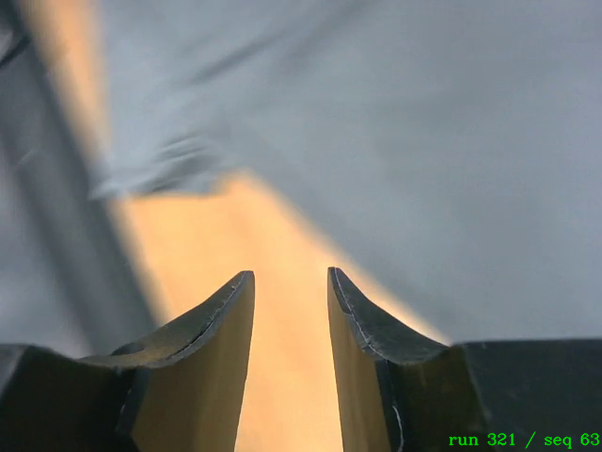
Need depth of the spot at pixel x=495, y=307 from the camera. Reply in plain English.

Roughly 22.3cm from the viewpoint.

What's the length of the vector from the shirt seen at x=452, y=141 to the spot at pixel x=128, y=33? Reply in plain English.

Best guess: 25.6cm.

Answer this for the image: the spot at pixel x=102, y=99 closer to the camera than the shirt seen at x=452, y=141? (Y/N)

N.

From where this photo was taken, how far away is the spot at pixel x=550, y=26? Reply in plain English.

Its depth is about 17.9cm.

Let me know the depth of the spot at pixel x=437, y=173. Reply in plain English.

Estimated at 21.8cm.

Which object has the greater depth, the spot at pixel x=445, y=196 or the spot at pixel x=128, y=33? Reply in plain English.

That would be the spot at pixel x=128, y=33.

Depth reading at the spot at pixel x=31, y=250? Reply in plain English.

Somewhere near 41.6cm.

